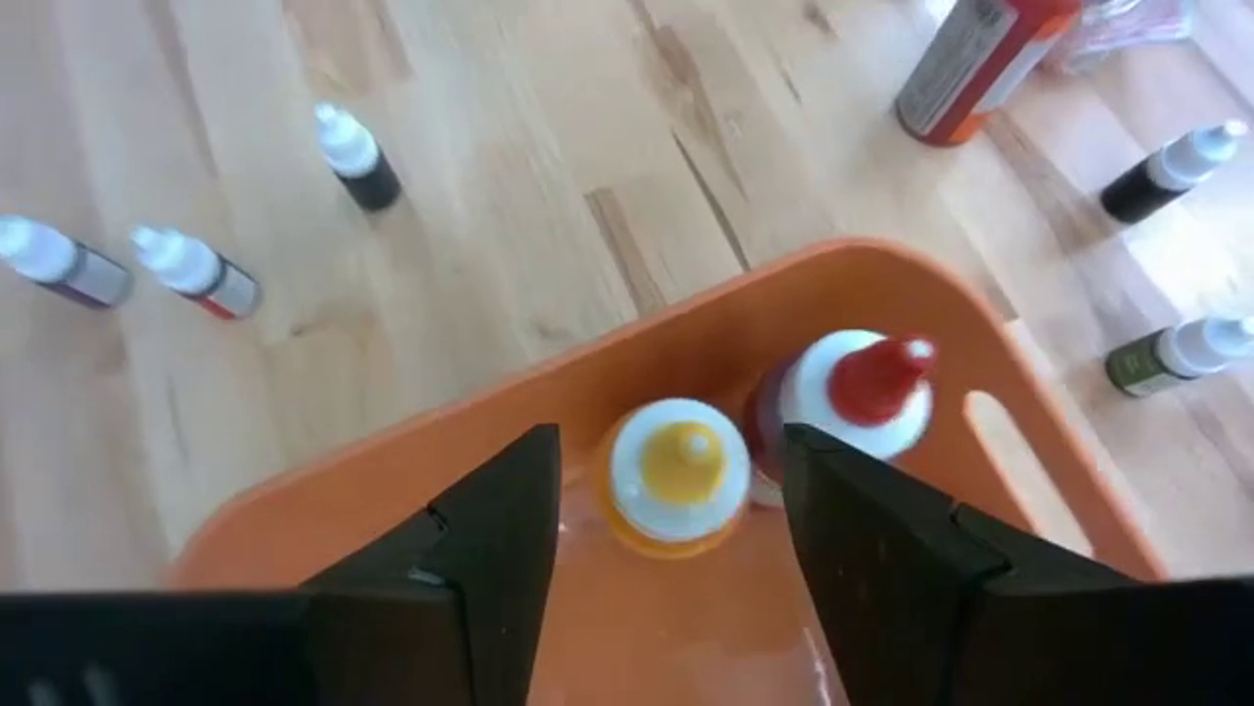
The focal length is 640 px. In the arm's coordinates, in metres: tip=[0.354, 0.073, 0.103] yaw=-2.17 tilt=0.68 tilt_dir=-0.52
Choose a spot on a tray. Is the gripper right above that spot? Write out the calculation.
Tray: at (690, 630)
Where the gripper would land: (684, 465)
Gap right in the image ≈ 0.004 m
Gap up in the image ≈ -0.038 m
Image right, in the arm's axes = (cos(yaw), sin(yaw)) = (cos(-2.17), sin(-2.17)) = (-0.564, -0.826)
Image up, in the arm's axes = (-sin(yaw), cos(yaw)) = (0.826, -0.564)
Move = gap right × image right + gap up × image up = 0.004 × (-0.564, -0.826) + (-0.038) × (0.826, -0.564) = (-0.034, 0.018) m
Target = tip + move = (0.354, 0.073) + (-0.034, 0.018) = (0.320, 0.091) m
Length of the move = √((-0.034)² + 0.018²) = 0.038 m
Lined up (within 0.02 m)? 0.038 ≥ 0.02, so no
